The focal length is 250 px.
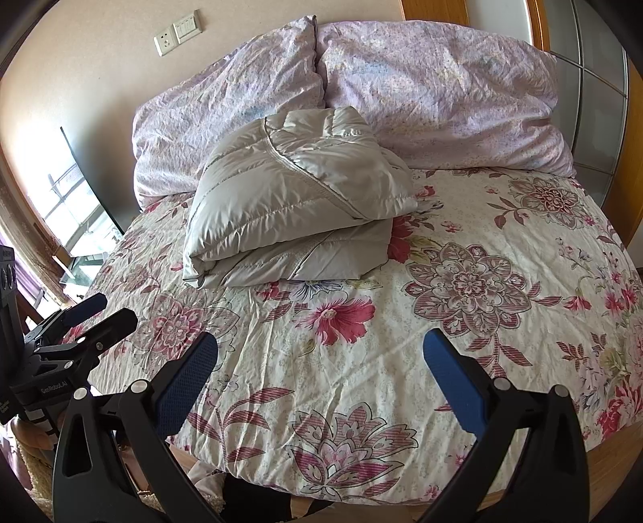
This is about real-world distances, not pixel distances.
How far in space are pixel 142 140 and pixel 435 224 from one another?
2.678 feet

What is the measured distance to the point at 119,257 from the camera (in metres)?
0.47

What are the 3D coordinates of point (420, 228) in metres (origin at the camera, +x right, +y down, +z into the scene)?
(0.136, -0.045, 0.316)

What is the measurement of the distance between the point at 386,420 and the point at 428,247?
209 millimetres

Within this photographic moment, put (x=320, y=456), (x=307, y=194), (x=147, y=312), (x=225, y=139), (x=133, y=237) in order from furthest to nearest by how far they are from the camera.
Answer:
(x=133, y=237)
(x=225, y=139)
(x=147, y=312)
(x=307, y=194)
(x=320, y=456)

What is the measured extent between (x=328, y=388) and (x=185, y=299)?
24.4 cm

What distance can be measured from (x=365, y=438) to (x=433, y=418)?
6.1 cm

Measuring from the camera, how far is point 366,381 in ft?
0.67

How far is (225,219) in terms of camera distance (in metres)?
0.25

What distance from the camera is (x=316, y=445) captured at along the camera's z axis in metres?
0.17

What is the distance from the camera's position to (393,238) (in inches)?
12.36

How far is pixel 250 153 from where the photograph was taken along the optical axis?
0.33 metres

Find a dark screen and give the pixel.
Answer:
(89, 193)

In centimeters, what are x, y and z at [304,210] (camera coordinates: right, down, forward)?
(-1.6, -5.2, 24.5)

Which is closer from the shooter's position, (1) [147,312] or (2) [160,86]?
(1) [147,312]

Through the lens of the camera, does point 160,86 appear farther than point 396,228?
Yes

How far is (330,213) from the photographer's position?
0.818 ft

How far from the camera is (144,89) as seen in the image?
523 millimetres
